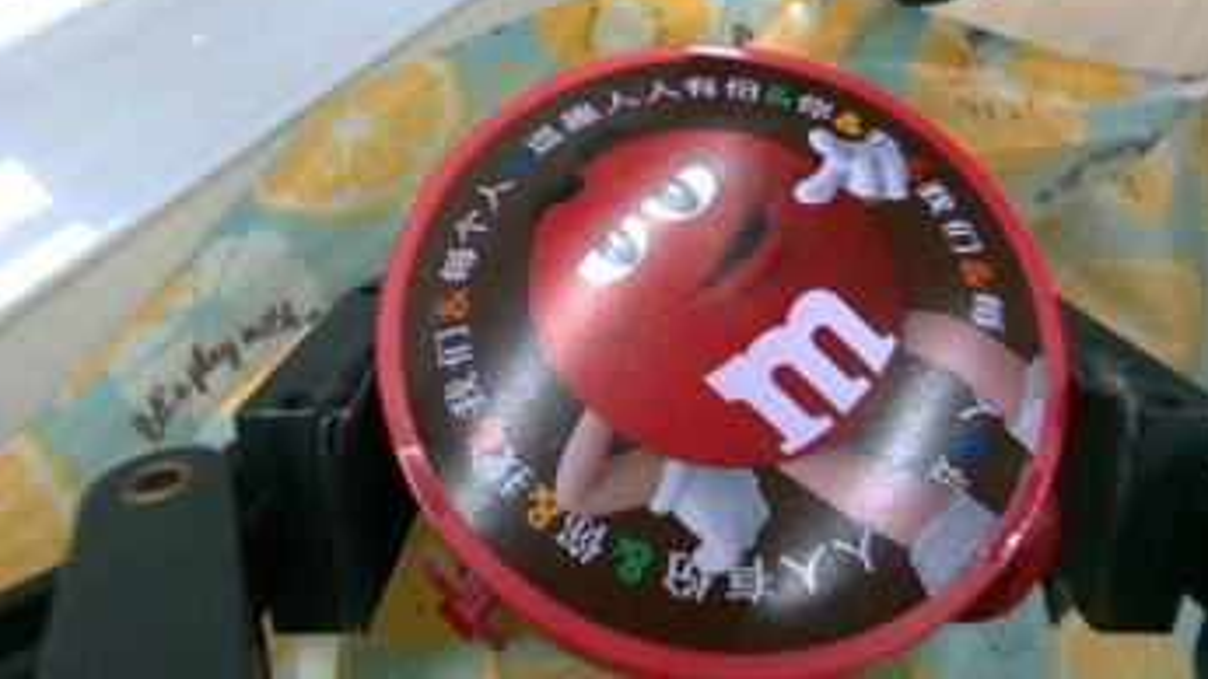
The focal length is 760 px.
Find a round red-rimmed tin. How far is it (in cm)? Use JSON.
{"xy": [723, 344], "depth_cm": 7.4}
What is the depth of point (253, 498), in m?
0.069
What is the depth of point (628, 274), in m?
0.078
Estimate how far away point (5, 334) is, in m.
0.170
